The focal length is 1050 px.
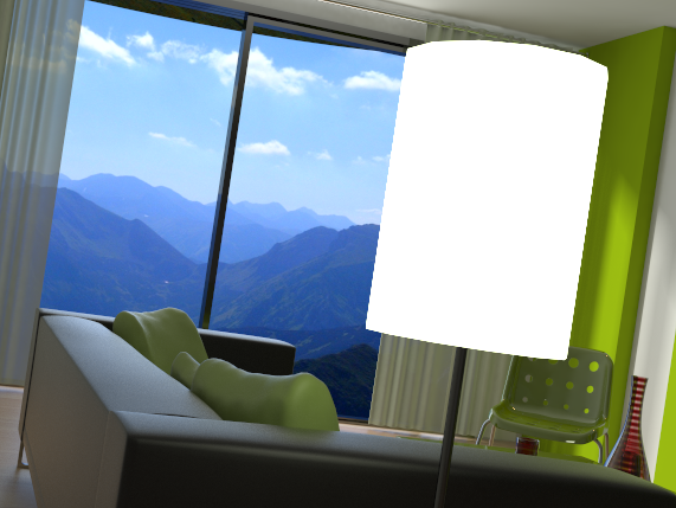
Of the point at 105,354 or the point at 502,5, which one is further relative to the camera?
the point at 502,5

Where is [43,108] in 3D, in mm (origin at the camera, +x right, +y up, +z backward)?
(-1677, 831, -5860)

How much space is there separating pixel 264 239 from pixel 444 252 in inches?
448

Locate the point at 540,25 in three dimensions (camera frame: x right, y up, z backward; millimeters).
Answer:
(1244, 1414, -6657)

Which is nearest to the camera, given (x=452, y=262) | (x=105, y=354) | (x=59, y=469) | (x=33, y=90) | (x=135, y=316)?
(x=452, y=262)

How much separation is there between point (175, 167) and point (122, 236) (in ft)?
3.43

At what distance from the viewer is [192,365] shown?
2.61 meters

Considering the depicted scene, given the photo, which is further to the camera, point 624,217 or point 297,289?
point 297,289

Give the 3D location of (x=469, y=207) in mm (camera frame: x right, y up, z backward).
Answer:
(168, 59, -1376)

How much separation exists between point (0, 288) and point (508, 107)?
16.2 ft

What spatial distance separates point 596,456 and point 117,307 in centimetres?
731

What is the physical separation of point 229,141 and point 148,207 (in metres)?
6.19

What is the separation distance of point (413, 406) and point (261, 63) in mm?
6991

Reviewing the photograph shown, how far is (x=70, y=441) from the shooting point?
91.9 inches

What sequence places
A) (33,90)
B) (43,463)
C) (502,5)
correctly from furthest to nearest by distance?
(502,5) > (33,90) > (43,463)

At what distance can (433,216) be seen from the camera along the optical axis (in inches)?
54.9

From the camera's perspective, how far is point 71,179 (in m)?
12.1

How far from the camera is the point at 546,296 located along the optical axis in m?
1.39

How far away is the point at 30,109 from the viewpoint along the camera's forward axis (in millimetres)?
5868

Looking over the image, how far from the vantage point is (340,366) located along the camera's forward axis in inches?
500

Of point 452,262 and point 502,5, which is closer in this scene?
point 452,262

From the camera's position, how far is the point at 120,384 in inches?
85.6

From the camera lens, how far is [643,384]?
10.9 feet
